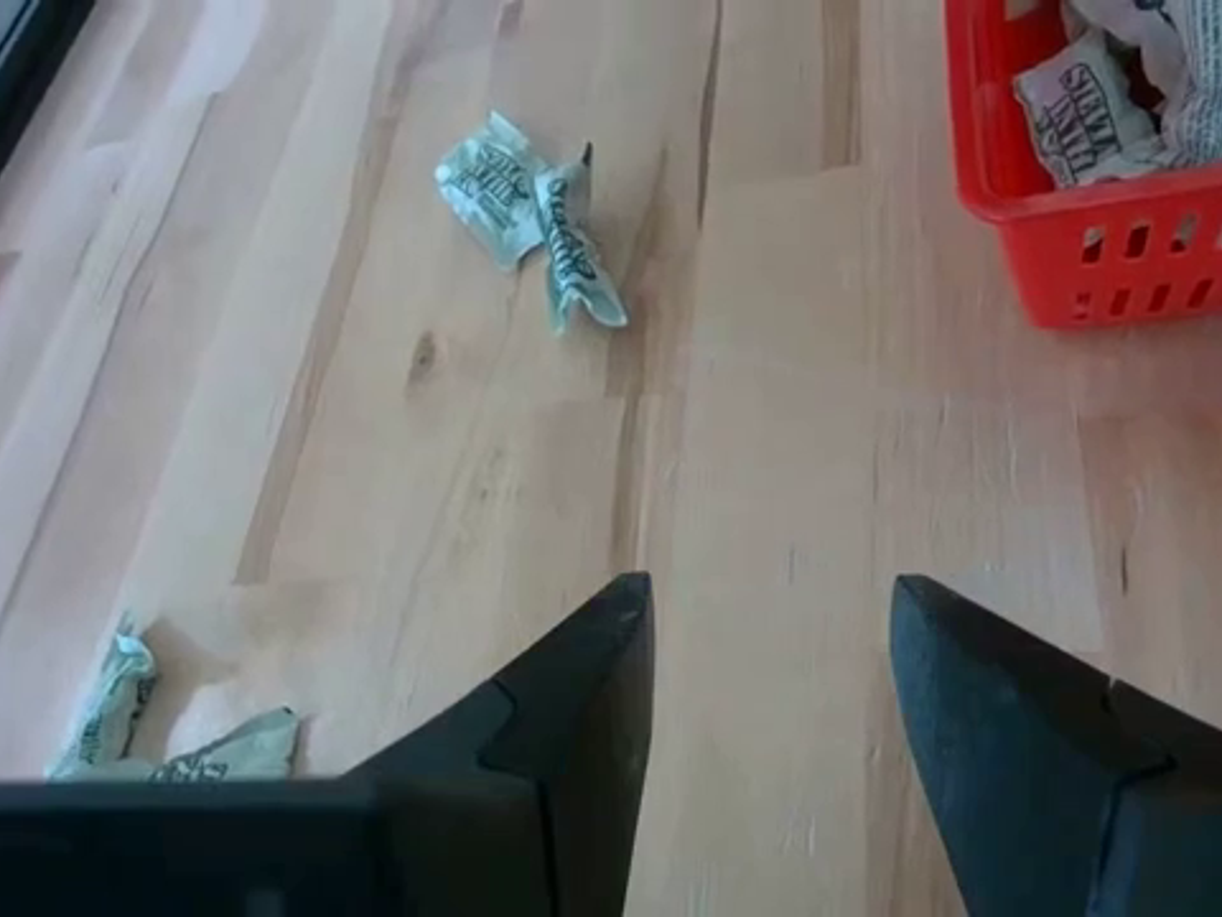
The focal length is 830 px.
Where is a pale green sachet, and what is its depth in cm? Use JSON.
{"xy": [484, 174], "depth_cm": 25.1}
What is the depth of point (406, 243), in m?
0.265
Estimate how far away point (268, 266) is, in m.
0.283
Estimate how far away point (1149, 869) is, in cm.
5.5
